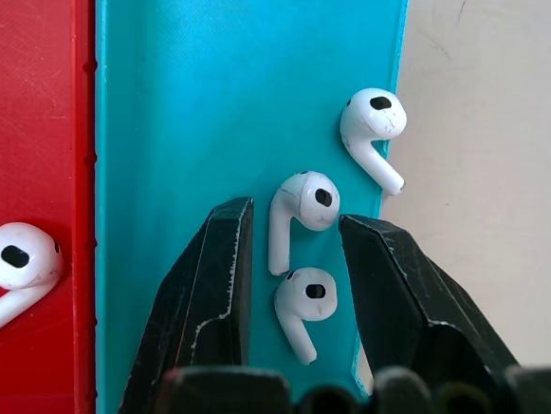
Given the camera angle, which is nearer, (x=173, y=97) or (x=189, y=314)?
(x=189, y=314)

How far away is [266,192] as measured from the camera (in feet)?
0.36

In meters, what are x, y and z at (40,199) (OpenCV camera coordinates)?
(-0.063, -0.002, 0.100)

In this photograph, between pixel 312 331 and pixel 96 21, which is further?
pixel 312 331

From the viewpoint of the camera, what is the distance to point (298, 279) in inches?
4.24

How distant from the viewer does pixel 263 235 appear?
0.366 feet

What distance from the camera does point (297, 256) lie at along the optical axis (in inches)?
4.43

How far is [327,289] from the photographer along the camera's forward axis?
108 mm

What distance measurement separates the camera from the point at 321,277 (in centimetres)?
10.8

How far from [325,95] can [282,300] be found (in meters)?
0.06

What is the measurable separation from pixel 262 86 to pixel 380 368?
78 mm

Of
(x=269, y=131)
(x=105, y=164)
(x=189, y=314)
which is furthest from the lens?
(x=269, y=131)

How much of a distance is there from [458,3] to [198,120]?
0.10 m

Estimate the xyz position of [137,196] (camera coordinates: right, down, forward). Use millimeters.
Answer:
(-36, -3, 98)

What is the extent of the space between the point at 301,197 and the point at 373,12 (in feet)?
0.20

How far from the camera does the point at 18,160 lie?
0.10 metres

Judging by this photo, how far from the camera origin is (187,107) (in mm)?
100

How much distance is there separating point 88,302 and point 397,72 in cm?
10.5

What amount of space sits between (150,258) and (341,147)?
0.06 meters

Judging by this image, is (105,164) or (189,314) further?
(105,164)

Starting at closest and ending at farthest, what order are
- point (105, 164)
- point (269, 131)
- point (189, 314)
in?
point (189, 314), point (105, 164), point (269, 131)

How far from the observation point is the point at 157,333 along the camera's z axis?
61mm

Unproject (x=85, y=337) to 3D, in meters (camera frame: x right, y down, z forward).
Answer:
(-0.044, 0.030, 0.086)
